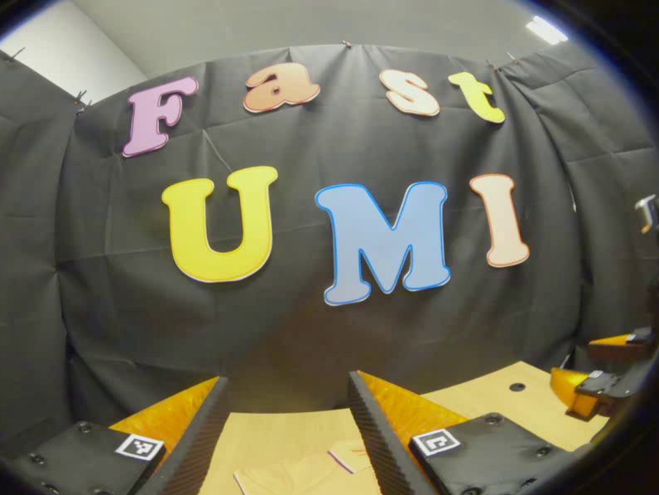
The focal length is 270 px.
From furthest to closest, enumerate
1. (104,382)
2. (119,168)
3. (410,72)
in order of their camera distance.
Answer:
(410,72) → (119,168) → (104,382)

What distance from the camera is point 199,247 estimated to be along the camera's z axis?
0.728 metres

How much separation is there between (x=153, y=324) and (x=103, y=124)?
4.048ft

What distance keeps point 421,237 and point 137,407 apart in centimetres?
117.8

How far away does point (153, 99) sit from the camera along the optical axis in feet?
3.048

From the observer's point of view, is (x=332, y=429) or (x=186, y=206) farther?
(x=186, y=206)

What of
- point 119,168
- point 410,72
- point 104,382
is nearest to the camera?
point 104,382

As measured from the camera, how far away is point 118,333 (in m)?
0.630

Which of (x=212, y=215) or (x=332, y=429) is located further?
(x=212, y=215)

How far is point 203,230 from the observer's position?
2.437 feet

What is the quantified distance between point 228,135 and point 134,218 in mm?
494

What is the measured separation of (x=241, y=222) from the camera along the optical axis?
30.00 inches

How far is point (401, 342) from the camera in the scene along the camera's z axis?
2.385 ft

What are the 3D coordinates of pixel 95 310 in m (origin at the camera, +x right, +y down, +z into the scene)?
(-0.806, 0.248, 0.631)

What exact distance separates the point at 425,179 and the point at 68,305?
1418mm

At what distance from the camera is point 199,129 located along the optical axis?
877 mm

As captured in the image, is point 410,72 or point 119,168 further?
point 410,72

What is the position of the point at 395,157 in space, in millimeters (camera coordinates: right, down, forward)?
(236, -347, 849)

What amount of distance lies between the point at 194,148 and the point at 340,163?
21.81 inches

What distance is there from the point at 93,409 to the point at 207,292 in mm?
848

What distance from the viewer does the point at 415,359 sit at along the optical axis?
0.730 metres

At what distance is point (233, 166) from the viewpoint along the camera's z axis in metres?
0.821

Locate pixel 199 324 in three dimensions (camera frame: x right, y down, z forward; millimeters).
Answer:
(-373, 256, 671)
